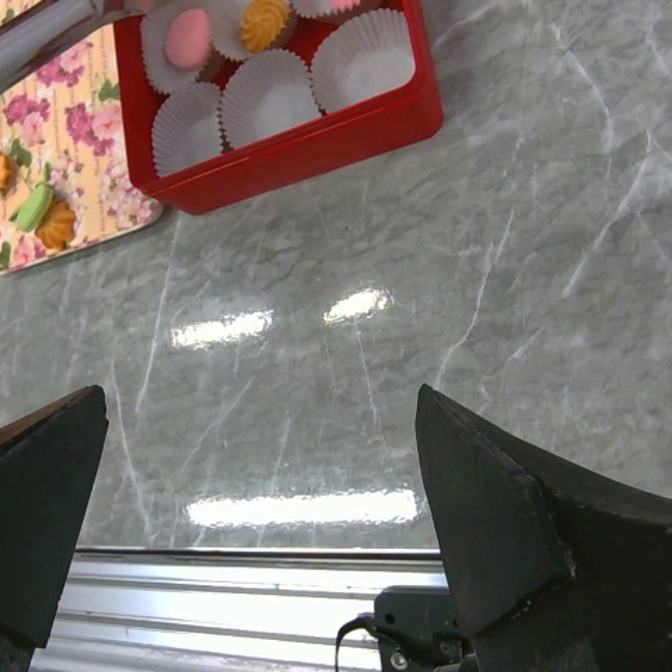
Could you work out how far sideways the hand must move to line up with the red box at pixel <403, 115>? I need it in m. Right: 0.076 m.
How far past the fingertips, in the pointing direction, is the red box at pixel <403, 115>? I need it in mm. 216 mm.
